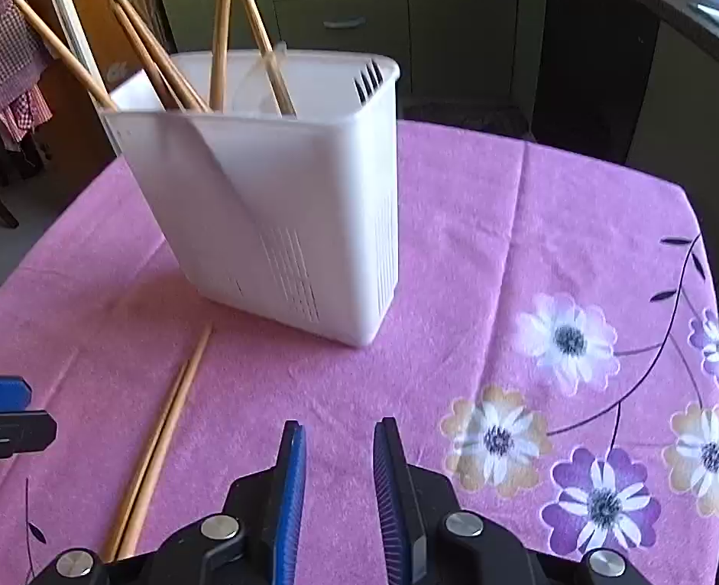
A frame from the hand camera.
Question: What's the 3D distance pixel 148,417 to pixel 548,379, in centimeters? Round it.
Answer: Around 24 cm, point to point.

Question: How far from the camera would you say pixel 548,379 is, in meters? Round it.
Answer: That's 0.26 m.

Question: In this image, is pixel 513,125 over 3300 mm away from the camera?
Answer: No.

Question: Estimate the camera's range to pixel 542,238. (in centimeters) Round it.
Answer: The camera is 33 cm from pixel 542,238.

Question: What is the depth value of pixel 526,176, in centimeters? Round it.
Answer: About 38 cm from the camera.

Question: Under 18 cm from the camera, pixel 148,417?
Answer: No.

